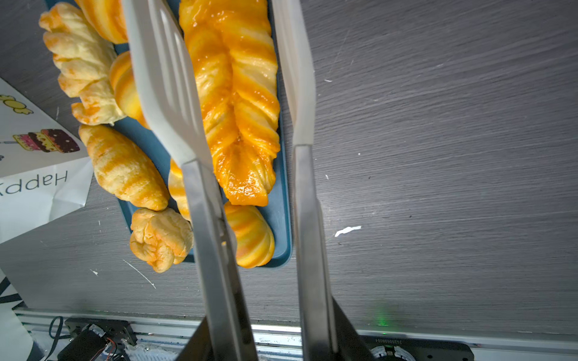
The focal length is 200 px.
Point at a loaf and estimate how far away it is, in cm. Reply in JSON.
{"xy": [161, 237], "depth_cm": 26.1}
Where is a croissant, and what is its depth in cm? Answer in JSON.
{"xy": [127, 174], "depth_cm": 25.5}
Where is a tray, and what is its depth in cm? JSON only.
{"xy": [275, 213], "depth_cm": 26.8}
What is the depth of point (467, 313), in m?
0.26
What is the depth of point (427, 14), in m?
0.18
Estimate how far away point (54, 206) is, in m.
0.29
